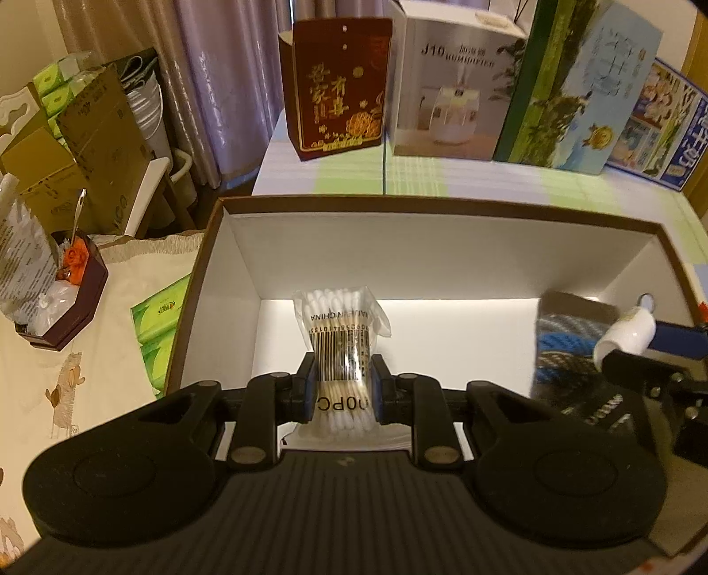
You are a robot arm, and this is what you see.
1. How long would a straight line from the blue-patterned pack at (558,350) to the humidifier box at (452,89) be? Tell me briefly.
Around 0.280 m.
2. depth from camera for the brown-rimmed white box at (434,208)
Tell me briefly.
The brown-rimmed white box at (434,208) sits about 0.184 m away.
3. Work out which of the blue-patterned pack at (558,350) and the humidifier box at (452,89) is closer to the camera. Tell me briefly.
The blue-patterned pack, it seems.
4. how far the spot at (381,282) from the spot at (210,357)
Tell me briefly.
Looks like 0.135 m.
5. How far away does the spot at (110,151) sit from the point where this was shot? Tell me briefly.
It's 0.662 m away.
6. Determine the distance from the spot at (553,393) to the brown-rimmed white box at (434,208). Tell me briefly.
I get 0.170 m.
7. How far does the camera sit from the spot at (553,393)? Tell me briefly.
It's about 0.208 m away.
